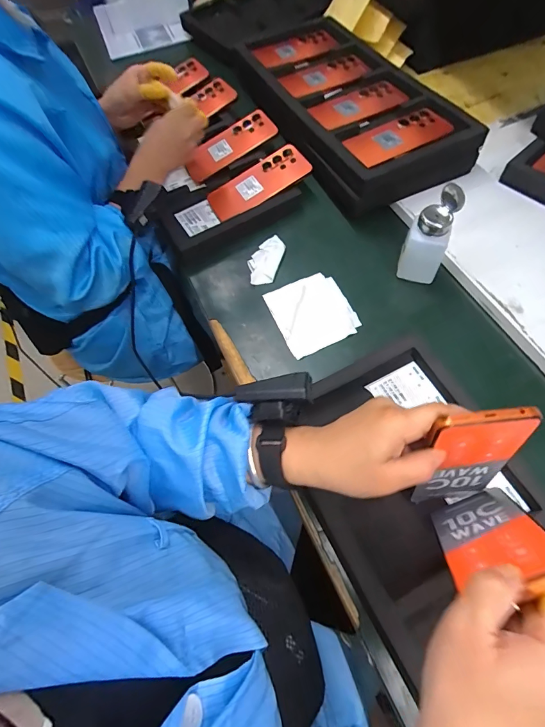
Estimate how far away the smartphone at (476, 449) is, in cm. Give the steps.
Edges: (413, 445), (540, 424)
Physical size parallel to the image plane ≈ 11.6 cm
Size in pixels = sqrt((540 - 413)^2 + (445 - 424)^2) = 129 px
Focal length ≈ 380 px
Distance from the camera = focal length * physical size / size in pixels = 380 * 11.6 / 129 = 34.2 cm
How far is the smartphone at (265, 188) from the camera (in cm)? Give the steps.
Edges: (213, 212), (304, 156)
Physical size parallel to the image plane ≈ 17.2 cm
Size in pixels = sqrt((304 - 213)^2 + (212 - 156)^2) = 107 px
Distance from the camera = focal length * physical size / size in pixels = 380 * 17.2 / 107 = 61.1 cm
